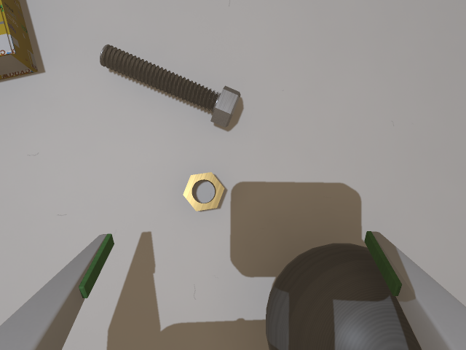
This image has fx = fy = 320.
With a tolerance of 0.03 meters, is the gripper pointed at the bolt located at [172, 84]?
No.
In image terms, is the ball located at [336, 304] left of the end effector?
No.
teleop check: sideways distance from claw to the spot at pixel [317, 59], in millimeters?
Right: 48 millimeters.
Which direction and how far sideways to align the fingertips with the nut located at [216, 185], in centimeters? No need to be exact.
Left: 1 centimeter.
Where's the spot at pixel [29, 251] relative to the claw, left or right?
Left.
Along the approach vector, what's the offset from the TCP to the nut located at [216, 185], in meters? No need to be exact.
About 0.04 meters.
